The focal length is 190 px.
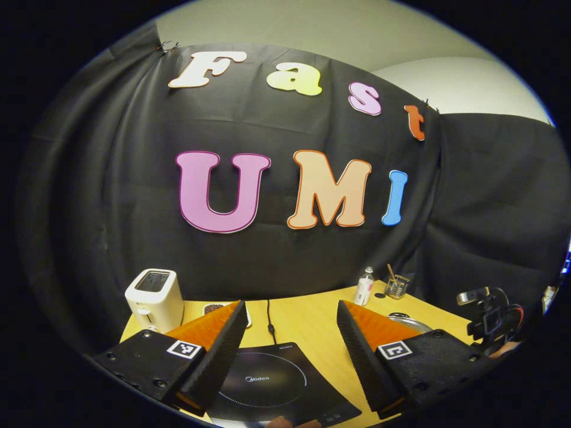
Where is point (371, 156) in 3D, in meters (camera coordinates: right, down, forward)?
(0.360, -0.281, 0.711)

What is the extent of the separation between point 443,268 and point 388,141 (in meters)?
0.86

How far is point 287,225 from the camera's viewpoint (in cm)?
66.3

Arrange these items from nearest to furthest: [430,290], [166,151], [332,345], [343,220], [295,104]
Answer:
[332,345]
[166,151]
[295,104]
[343,220]
[430,290]

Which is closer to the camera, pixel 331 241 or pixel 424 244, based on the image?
pixel 331 241

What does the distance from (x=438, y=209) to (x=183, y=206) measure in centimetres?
128.5

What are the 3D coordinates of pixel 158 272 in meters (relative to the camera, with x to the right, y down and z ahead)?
(-0.414, 0.211, 0.489)

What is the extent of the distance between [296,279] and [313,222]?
273 mm

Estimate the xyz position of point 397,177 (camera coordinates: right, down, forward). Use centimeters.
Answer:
(52.1, -19.8, 76.4)

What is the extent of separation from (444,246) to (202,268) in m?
1.22

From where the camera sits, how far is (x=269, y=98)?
1.843 ft

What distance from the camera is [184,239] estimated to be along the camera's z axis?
57.6cm

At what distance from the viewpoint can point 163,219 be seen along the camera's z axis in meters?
0.55

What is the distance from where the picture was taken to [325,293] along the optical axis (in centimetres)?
72.9

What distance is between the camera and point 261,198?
0.62 meters

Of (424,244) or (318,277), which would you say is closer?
(318,277)

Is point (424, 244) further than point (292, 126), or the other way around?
point (424, 244)

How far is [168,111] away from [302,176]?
0.56 meters

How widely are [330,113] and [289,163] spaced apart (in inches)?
11.70

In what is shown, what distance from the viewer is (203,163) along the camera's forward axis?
21.38 inches

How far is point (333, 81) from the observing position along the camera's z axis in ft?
2.02

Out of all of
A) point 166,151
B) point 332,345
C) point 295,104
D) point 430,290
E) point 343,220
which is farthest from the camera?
point 430,290

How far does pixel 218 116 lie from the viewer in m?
0.53
